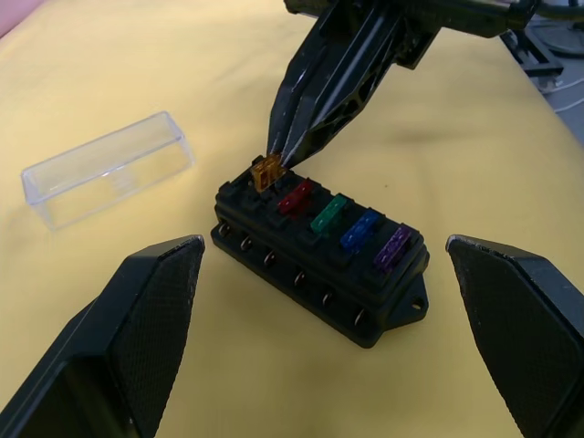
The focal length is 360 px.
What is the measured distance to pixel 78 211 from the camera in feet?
0.733

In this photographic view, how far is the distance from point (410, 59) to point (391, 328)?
4.57 inches

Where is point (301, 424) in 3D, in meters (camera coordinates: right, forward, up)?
(0.004, 0.129, -0.076)

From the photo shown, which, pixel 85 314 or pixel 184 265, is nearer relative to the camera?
pixel 85 314

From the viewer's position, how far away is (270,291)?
6.86 inches

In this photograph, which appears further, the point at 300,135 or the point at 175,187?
the point at 175,187

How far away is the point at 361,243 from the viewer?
0.153 metres

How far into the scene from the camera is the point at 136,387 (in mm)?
63

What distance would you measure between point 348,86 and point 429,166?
10.1 centimetres

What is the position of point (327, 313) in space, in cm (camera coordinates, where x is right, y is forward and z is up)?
(1.5, 15.5, -4.2)

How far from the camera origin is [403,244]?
148 millimetres

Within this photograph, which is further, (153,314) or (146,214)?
(146,214)

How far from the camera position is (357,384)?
5.48 inches

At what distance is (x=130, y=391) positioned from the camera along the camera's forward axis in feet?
0.201

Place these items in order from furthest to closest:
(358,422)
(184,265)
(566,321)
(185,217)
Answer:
(185,217), (358,422), (184,265), (566,321)

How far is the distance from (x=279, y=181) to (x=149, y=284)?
11.3 cm

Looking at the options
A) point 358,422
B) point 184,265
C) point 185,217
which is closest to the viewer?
point 184,265

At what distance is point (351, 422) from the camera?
0.129 metres

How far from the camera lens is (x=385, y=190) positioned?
20.7 centimetres

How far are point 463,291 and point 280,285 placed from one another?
89 millimetres

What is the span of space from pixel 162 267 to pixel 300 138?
0.310ft

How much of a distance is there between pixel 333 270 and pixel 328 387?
45 mm

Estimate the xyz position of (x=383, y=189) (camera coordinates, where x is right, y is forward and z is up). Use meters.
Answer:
(0.053, 0.208, 0.015)
